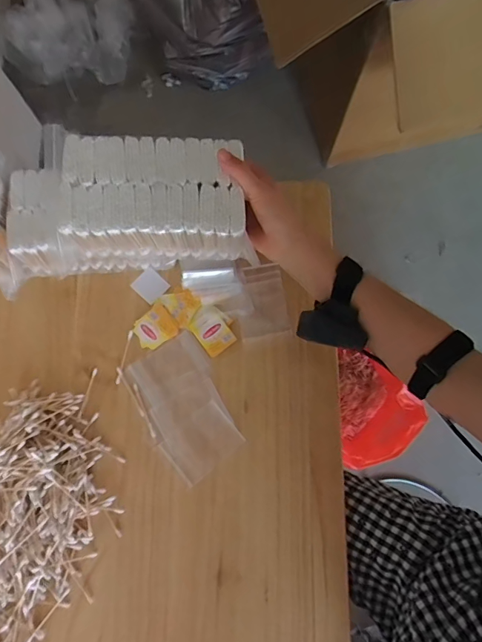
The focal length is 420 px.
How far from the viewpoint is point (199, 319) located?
573 mm

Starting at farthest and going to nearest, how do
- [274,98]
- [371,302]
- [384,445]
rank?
[274,98] > [384,445] > [371,302]

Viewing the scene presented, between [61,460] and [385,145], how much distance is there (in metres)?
1.02

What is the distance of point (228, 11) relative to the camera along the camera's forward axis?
42.74 inches

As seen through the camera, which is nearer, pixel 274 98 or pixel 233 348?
pixel 233 348

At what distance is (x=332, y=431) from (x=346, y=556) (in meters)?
0.15

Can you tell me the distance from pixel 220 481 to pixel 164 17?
1.19 meters

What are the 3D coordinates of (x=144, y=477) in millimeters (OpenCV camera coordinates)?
(-123, 199, 533)

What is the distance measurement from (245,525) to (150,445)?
0.509ft

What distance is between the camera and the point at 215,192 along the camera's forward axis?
46.8cm

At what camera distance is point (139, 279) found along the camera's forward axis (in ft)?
1.95

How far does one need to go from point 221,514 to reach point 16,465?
255 mm

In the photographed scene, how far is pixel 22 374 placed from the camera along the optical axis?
57.0 centimetres

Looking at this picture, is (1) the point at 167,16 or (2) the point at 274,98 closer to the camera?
(1) the point at 167,16

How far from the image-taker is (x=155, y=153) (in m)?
0.47

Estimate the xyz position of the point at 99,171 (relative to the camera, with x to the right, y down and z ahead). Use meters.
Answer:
(-0.153, -0.162, 0.457)

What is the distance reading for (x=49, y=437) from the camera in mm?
524

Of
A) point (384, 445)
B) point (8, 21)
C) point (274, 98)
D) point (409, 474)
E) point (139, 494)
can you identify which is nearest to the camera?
point (139, 494)

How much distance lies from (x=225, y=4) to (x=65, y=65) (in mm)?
524

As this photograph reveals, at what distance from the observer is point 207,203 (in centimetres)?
46.4

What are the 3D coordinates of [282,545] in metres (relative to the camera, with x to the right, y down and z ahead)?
(0.052, 0.279, 0.523)

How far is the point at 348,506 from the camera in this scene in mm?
549
